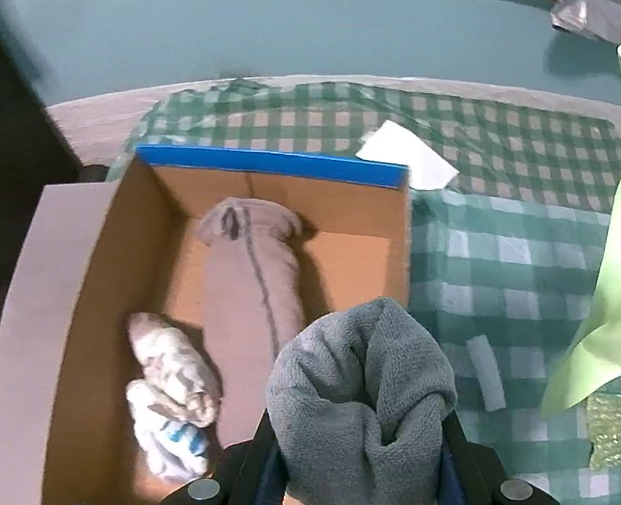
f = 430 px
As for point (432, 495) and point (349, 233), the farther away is point (349, 233).
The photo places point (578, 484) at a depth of 287 mm.
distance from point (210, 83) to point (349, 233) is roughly 695 mm
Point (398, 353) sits 104 mm from the camera.
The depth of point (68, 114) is 966 mm.
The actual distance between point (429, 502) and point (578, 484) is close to 328 mm.
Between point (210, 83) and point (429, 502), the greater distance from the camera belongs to point (210, 83).
